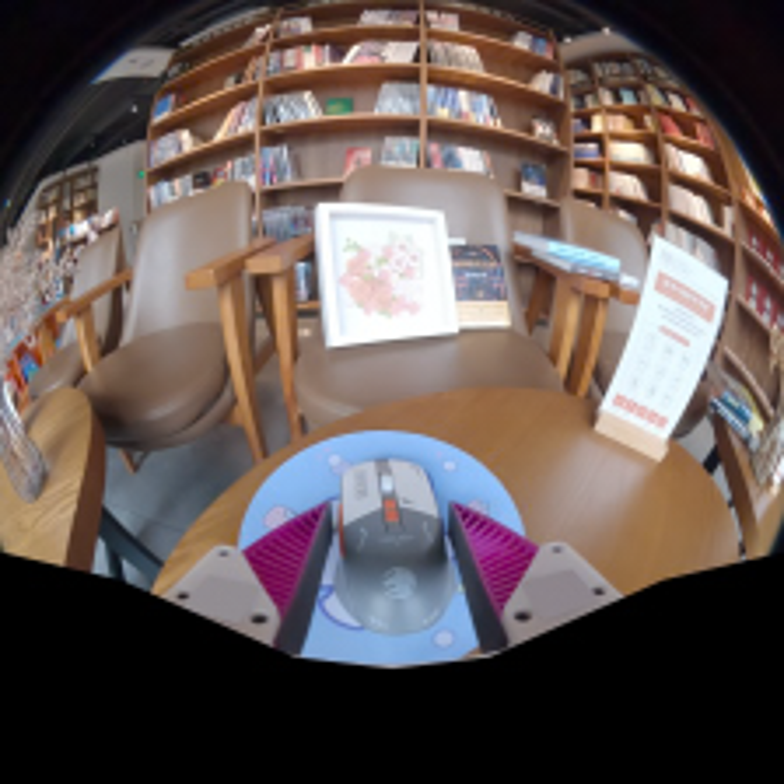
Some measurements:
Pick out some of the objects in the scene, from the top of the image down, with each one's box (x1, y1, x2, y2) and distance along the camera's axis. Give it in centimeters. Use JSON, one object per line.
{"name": "dark blue book", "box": [522, 161, 546, 196], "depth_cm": 131.4}
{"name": "brown leather chair", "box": [294, 164, 564, 427], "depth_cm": 49.6}
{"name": "brown leather chair", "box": [80, 182, 273, 458], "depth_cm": 53.8}
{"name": "brown leather chair", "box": [560, 200, 710, 438], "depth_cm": 68.9}
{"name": "white framed floral picture", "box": [315, 203, 458, 346], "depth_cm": 59.4}
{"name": "dark blue book", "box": [452, 245, 511, 329], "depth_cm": 67.9}
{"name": "wooden sign holder", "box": [595, 410, 668, 462], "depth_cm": 27.1}
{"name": "blue round mouse pad", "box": [238, 430, 525, 665], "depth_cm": 22.4}

